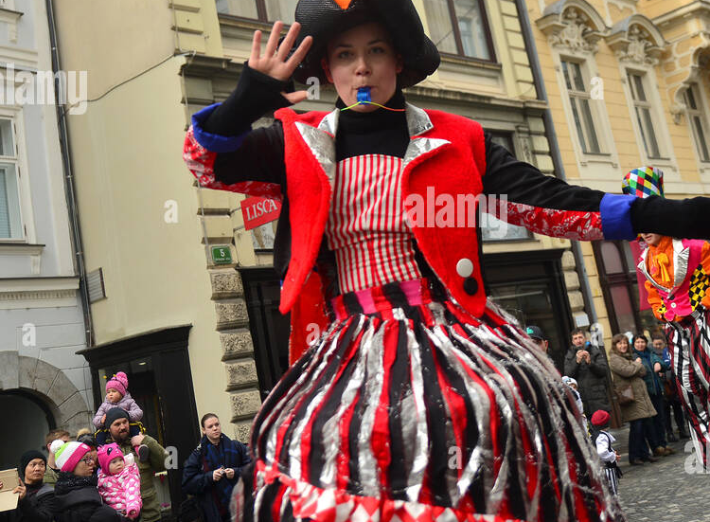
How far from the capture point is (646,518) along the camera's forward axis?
7.14 m

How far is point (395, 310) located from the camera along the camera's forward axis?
215 cm

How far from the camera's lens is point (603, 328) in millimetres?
16176

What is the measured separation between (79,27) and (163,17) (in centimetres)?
195

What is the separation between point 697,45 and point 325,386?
20087 mm

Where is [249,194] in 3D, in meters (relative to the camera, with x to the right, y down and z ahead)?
(-0.28, -0.18, 2.46)

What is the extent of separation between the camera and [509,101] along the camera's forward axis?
51.8 feet

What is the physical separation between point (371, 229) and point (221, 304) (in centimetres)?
891

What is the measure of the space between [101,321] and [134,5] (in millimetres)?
4299

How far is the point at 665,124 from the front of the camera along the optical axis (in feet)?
63.8

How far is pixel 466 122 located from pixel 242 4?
11.0 metres

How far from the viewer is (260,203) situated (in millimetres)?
2508

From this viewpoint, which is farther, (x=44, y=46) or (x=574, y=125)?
(x=574, y=125)

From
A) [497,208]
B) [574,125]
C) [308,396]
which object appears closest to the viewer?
[308,396]

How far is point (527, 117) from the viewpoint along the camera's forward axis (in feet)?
53.4

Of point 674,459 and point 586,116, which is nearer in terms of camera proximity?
point 674,459

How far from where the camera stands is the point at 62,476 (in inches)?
265

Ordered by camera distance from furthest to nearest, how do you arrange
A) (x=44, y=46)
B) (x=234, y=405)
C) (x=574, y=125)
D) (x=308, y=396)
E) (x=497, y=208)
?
(x=574, y=125), (x=44, y=46), (x=234, y=405), (x=497, y=208), (x=308, y=396)

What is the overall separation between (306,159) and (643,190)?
2.15 m

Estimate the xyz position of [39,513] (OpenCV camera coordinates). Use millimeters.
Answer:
(-2290, 1849, 6800)

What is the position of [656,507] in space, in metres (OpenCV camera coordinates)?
(2.64, 2.17, 7.55)

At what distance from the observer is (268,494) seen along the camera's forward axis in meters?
1.92

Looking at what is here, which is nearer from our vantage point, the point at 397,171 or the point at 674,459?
the point at 397,171
